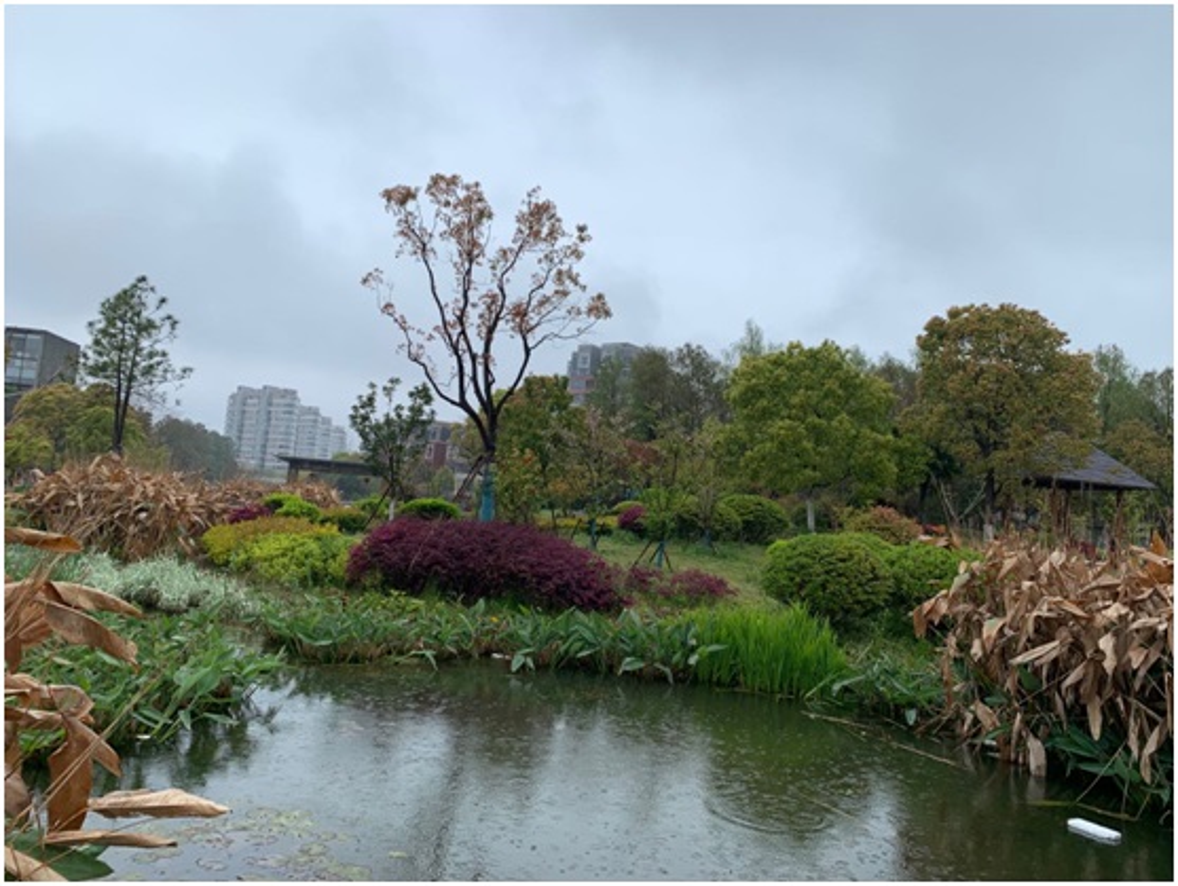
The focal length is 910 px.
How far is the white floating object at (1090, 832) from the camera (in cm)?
305.7
